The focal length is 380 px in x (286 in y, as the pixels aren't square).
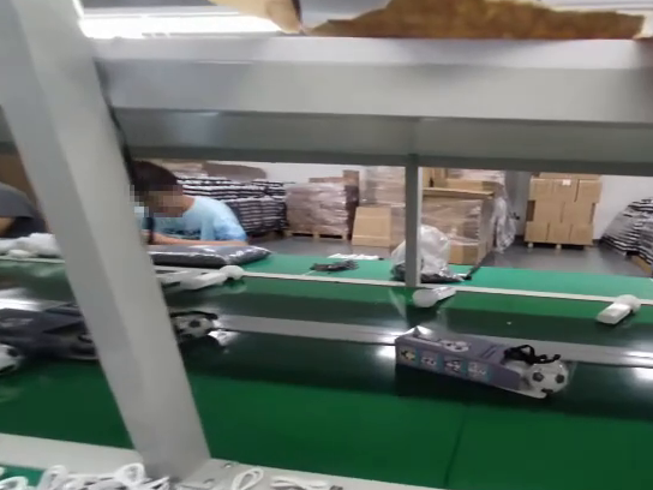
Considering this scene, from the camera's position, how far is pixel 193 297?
58.96 inches

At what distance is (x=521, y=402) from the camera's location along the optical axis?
468 millimetres

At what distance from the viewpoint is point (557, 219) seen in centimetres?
473.1

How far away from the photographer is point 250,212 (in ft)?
22.988

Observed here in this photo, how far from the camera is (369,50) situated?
27.6cm

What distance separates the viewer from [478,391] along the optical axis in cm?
52.9

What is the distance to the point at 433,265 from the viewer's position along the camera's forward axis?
3.874ft

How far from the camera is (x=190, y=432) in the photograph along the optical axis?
45.3 centimetres

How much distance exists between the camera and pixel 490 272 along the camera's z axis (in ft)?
4.181
